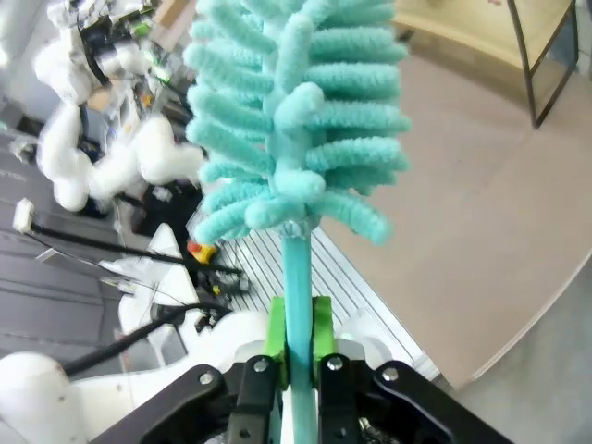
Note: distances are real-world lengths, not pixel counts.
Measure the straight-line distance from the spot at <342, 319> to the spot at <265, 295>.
About 11.1 inches apart.
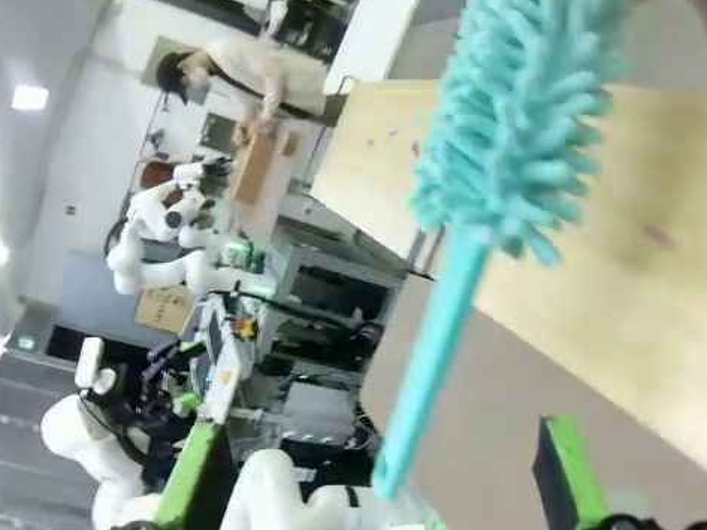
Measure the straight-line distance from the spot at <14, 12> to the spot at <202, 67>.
About 64.9 inches apart.
